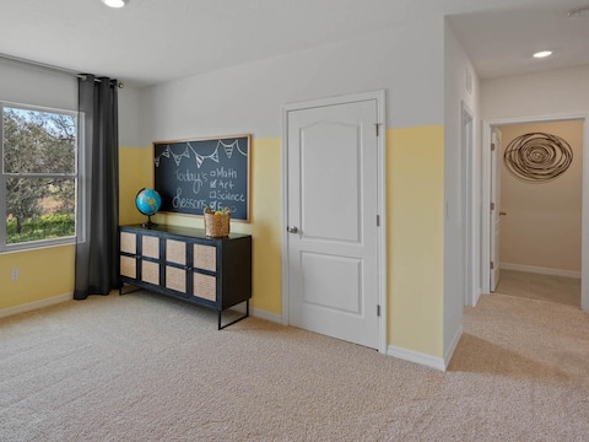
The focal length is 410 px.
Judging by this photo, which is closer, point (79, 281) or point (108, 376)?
point (108, 376)

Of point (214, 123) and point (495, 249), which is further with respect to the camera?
point (495, 249)

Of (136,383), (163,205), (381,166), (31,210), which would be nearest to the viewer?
(136,383)

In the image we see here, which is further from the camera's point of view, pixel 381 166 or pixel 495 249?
pixel 495 249

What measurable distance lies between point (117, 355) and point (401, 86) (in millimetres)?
2860

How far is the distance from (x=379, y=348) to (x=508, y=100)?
3.07 metres

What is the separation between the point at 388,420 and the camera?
7.44ft

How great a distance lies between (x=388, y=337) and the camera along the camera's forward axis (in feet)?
10.3

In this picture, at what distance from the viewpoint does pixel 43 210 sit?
3942 mm

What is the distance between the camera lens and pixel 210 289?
11.7 feet

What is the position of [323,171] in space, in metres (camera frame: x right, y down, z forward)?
(0.23, -0.41, 3.36)

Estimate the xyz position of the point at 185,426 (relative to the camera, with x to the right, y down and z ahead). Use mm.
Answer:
(-578, 1092, 2115)

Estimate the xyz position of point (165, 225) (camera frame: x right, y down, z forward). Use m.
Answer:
(-1.48, 0.05, 4.54)

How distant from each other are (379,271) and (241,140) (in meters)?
1.77

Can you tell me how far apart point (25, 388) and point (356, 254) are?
8.04ft

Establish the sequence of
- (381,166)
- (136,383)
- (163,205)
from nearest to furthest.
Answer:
1. (136,383)
2. (381,166)
3. (163,205)

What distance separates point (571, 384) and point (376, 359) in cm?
119

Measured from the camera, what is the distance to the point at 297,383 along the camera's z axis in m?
2.63

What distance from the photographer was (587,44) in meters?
3.56

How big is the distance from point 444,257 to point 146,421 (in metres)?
2.17

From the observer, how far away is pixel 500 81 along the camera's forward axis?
4.54m

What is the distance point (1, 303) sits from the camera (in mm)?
3596

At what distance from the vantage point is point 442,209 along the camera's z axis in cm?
288
